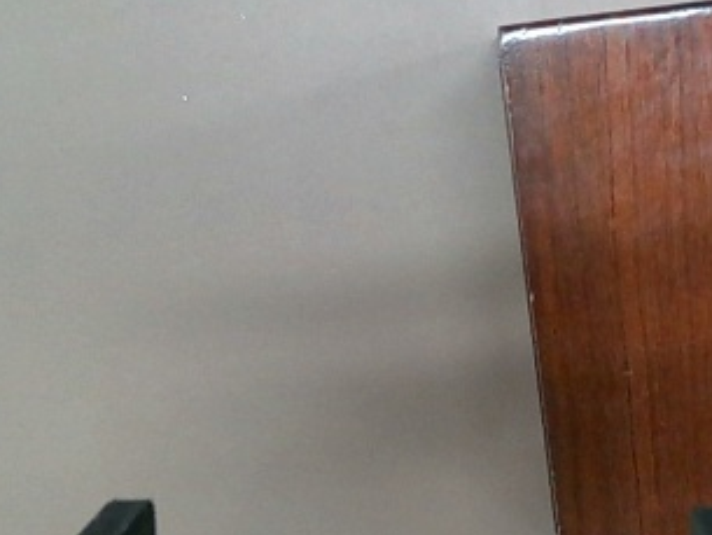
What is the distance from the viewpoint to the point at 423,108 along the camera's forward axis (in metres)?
0.567

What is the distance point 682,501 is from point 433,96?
29.1 cm

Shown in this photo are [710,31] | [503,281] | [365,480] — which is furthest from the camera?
[365,480]

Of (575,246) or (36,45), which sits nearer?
(575,246)

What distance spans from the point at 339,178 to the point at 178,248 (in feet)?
0.378

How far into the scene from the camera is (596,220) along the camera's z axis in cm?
36.2

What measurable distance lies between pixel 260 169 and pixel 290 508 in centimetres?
23.1

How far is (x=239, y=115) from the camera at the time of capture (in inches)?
22.98

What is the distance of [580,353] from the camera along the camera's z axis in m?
0.375

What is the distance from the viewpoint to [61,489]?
0.659 metres

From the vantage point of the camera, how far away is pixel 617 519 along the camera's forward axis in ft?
1.277

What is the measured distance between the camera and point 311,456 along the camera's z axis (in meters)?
0.630

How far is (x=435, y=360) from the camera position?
23.77 inches

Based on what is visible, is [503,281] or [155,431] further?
[155,431]

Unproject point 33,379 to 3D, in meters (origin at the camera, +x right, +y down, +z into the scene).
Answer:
(-0.211, 0.073, 0.643)

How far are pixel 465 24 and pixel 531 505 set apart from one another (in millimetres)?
323

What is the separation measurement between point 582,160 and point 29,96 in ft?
1.276

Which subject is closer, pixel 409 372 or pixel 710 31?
pixel 710 31

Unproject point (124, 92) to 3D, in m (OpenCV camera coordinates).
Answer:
(-0.145, -0.112, 0.590)

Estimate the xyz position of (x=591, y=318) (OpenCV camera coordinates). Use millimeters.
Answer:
(98, 21, 371)

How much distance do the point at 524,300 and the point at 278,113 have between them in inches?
7.79

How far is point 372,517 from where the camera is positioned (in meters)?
0.635

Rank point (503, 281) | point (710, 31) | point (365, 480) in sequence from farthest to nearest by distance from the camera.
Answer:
point (365, 480) → point (503, 281) → point (710, 31)
